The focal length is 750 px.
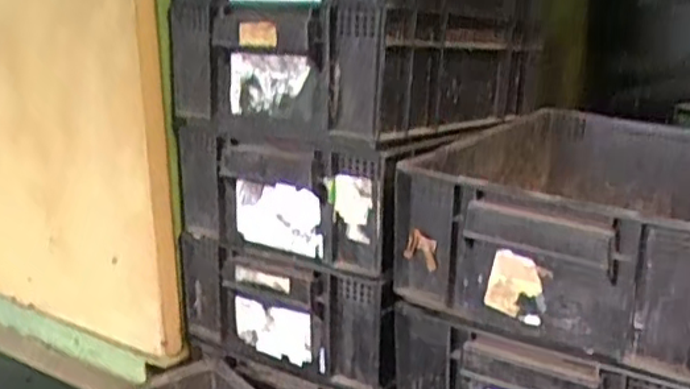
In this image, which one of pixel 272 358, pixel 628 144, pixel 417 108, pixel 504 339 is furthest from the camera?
pixel 628 144

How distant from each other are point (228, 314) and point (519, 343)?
0.321 metres

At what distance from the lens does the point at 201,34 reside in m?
0.682

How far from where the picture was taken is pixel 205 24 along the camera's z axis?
0.677 metres

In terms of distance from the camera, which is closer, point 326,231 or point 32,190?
point 326,231

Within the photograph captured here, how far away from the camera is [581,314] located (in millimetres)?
535

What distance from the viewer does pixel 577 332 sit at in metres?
0.540

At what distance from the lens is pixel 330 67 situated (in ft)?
2.011

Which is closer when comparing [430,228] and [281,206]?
[430,228]

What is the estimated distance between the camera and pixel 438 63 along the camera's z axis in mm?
629

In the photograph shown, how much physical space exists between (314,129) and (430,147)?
0.349 feet

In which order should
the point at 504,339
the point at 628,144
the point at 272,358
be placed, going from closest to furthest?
the point at 504,339, the point at 272,358, the point at 628,144

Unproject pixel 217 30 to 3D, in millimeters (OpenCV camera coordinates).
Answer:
(-114, -146, 667)

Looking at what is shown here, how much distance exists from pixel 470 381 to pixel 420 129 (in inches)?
8.60

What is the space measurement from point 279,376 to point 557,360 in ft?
0.957

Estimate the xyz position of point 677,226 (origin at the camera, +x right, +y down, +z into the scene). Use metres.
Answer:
(0.212, 0.020, 0.474)

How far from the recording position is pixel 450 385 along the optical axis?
24.13 inches

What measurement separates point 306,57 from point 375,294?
0.689ft

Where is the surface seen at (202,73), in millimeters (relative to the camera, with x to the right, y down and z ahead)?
(-133, -113, 696)

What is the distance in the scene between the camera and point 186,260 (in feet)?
2.528

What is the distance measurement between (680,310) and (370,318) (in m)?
0.255

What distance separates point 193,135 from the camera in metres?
0.725

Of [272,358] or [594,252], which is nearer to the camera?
[594,252]
